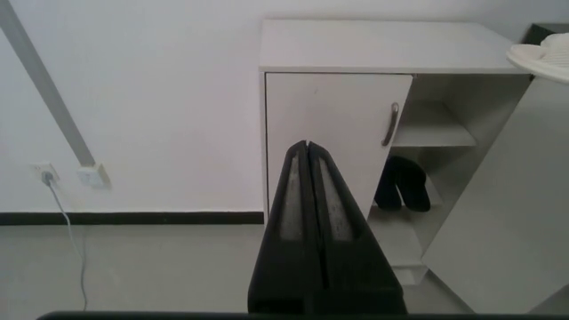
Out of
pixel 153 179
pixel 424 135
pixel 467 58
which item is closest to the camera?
pixel 467 58

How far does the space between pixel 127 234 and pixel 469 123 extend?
1134 mm

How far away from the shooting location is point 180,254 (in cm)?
101.3

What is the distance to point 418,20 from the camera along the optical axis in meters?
0.67

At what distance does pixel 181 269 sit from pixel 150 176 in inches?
12.98

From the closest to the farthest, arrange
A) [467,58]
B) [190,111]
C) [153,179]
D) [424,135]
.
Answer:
[467,58], [424,135], [190,111], [153,179]

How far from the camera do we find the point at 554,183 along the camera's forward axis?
523mm

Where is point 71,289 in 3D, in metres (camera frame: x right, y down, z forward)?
(-0.679, 0.404, 0.926)

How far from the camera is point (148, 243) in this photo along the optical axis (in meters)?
1.04

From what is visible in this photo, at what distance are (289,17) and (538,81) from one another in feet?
1.59

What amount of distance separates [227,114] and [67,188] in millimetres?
630

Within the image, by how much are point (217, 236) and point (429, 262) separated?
70.4 centimetres

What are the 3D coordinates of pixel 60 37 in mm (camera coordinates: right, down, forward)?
(-507, -285, 659)

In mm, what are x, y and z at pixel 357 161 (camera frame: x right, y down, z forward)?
(144, -4, 570)

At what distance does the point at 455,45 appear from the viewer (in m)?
0.54

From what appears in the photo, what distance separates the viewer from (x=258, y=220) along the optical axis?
108.8cm

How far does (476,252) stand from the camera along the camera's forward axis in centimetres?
70.5

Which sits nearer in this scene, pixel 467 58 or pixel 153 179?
pixel 467 58

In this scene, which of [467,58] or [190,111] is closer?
[467,58]

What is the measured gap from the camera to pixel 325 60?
45.8 cm

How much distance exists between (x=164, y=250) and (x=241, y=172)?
1.326 ft

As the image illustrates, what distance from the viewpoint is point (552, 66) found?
0.26 m

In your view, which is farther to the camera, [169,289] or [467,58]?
[169,289]
